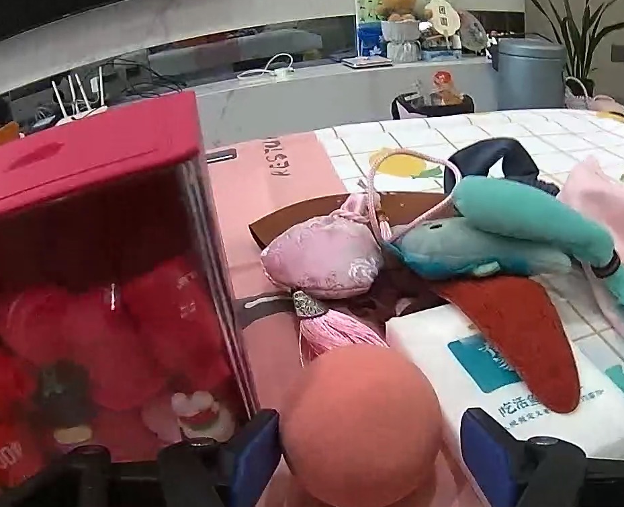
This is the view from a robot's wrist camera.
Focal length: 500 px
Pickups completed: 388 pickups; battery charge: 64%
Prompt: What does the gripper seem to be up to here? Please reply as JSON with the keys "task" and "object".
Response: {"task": "picking up or holding a round object", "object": "orange-pink ball"}

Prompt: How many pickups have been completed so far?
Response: 388 pickups have been completed so far.

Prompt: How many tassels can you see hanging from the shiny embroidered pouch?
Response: There is one tassel hanging from the pouch.

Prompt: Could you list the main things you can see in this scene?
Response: I can see a red box with a clear front, a round ball between the gripper's jaws, a pink pouch, teal plush items, a white packet with Chinese writing, a tiled-pattern cloth, a grey bin, a white router and a green plant.

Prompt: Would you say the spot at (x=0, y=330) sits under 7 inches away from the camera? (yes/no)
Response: Yes

